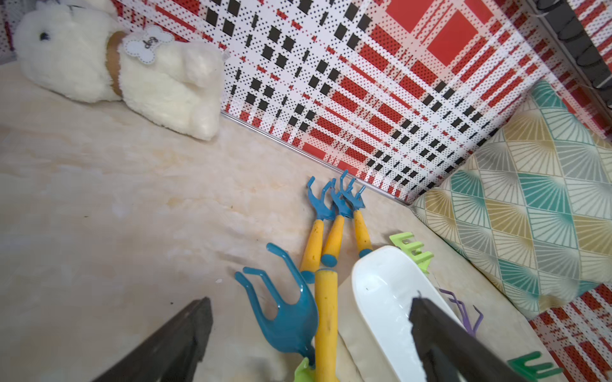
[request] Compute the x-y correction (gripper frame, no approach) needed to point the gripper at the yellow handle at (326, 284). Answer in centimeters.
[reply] To center the yellow handle at (326, 284) on the tool axis, the gripper moves 1.8 centimeters to the right and 9.9 centimeters down.
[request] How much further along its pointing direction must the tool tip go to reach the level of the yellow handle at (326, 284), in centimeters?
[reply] 9.8 centimeters in the pointing direction.
